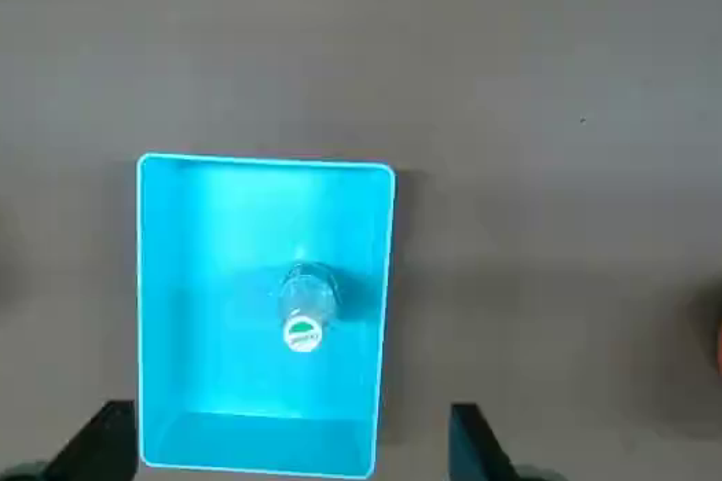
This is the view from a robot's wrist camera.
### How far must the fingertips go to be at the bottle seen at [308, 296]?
13.3 in.

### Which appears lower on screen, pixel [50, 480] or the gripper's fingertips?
Pixel [50, 480].

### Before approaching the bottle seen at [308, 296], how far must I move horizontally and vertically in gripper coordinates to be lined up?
Left: 0.5 in; down: 1.8 in.

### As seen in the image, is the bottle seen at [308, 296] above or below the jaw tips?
Above.

